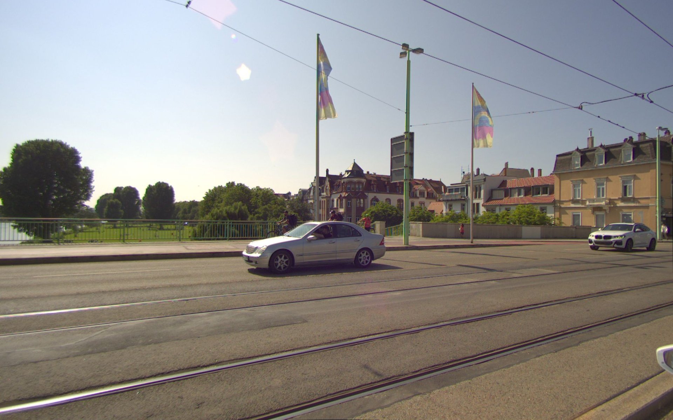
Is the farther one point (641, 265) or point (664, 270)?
point (641, 265)

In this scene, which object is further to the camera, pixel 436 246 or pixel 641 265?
pixel 436 246

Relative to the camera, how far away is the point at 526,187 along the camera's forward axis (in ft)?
174

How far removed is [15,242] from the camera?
14031 mm

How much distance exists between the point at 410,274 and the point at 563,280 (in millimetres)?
3538

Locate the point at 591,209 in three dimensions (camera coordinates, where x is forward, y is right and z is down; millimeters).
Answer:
(42966, 31388, -394)

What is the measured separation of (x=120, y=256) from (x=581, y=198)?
1983 inches

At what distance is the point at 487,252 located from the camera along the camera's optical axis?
1583 centimetres

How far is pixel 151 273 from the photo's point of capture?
340 inches

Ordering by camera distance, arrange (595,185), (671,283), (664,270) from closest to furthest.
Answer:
(671,283), (664,270), (595,185)

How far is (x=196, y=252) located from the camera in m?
13.2

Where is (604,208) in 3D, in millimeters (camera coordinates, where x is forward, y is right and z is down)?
(41601, 32020, -442)

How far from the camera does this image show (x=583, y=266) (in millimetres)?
10757

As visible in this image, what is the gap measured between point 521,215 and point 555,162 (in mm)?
15756

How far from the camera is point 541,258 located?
12.5 m

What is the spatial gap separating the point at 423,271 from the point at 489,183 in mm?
56001

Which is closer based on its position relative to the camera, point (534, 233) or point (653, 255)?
point (653, 255)

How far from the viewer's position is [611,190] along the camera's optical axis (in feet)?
134

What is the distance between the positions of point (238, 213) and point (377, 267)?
111 feet

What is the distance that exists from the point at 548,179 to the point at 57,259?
56953 mm

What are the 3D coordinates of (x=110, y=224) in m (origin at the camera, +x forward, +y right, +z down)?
(16.09, -10.66, 0.55)

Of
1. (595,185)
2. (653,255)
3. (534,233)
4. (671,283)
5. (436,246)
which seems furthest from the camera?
(595,185)

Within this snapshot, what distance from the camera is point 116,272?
857cm
